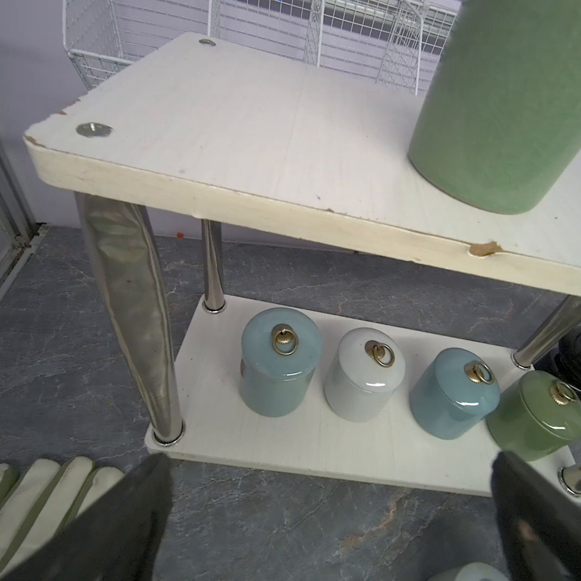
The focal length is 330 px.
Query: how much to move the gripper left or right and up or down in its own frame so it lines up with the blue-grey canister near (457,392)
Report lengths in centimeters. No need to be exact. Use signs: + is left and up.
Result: -14, -16
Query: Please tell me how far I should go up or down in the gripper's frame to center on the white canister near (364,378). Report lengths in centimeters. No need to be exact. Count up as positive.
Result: -14
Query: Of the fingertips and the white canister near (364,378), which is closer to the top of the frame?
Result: the white canister near (364,378)
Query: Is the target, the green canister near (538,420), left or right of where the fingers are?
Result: right
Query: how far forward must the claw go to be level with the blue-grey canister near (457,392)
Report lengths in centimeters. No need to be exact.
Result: 19
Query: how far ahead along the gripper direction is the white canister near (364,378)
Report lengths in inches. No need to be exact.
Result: 7
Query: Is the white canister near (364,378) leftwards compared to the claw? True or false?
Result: false
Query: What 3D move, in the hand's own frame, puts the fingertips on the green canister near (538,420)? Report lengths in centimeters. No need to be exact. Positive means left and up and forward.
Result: -23, -19, 19
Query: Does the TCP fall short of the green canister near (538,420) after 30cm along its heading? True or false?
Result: false
